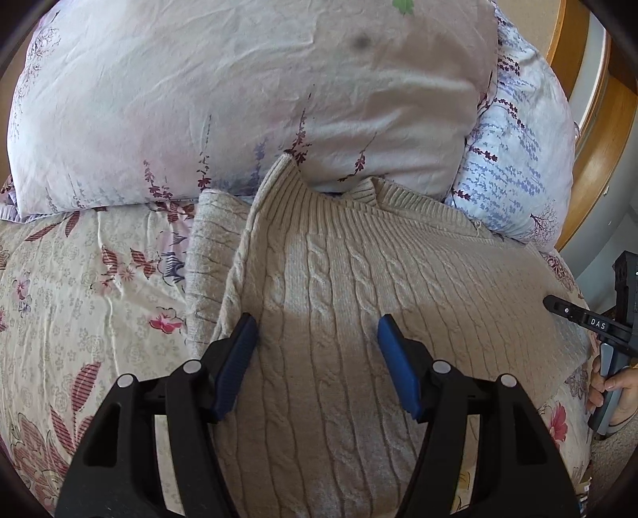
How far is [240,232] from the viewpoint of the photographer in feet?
0.470

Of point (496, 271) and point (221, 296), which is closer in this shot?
point (221, 296)

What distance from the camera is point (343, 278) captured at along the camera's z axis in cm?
14.9

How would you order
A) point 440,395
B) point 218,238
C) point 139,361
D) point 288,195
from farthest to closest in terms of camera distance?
1. point 288,195
2. point 218,238
3. point 139,361
4. point 440,395

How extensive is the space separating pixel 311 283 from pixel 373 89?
0.444 feet

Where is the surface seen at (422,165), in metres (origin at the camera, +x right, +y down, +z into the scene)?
(0.102, -0.091, 0.209)

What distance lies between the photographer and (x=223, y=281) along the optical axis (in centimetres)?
12.3

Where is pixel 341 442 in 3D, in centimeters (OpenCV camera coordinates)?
(1.1, 8.5, 9.1)

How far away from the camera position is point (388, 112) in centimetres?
15.5

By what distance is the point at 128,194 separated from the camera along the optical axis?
139 mm

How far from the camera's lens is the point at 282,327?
120mm

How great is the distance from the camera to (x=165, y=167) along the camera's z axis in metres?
0.131

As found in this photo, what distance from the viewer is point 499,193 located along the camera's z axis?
25.1 cm

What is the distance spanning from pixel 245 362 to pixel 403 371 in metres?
0.063

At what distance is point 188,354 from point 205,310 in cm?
2.6

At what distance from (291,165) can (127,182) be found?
0.121 m

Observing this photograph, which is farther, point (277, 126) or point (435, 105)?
point (435, 105)

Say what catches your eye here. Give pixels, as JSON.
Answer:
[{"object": "beige cable-knit sweater", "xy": [359, 287]}, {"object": "floral cover", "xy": [80, 303]}]
